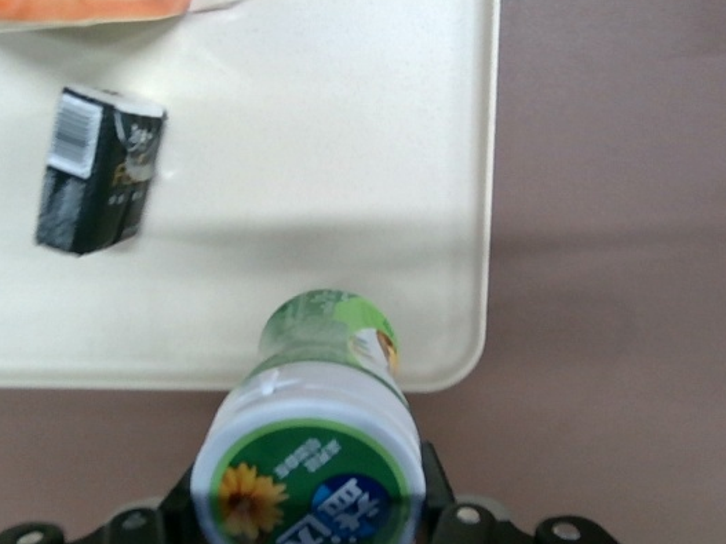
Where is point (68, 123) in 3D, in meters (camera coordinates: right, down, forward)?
(-0.126, -0.064, 0.224)

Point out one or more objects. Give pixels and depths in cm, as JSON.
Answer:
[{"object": "green gum", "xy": [312, 493], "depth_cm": 11.7}]

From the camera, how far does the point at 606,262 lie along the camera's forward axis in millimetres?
286

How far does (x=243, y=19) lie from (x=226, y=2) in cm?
1.1

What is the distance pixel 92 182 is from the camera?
0.759 feet

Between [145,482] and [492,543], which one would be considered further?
[145,482]

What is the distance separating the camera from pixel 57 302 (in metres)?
0.305

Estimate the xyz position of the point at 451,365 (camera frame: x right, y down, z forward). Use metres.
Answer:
(0.050, 0.053, 0.300)

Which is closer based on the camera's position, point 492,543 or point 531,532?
point 492,543

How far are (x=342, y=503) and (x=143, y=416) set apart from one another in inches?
9.71

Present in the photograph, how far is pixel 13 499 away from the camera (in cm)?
34.6

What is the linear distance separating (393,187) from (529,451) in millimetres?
179

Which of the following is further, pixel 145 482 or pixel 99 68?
pixel 145 482

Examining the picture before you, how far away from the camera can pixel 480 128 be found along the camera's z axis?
26.8 centimetres

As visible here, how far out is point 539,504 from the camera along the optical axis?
0.329m

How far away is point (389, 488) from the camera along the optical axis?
11.7 centimetres

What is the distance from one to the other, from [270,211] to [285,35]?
8.8cm

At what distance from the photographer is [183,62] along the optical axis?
26.6 cm
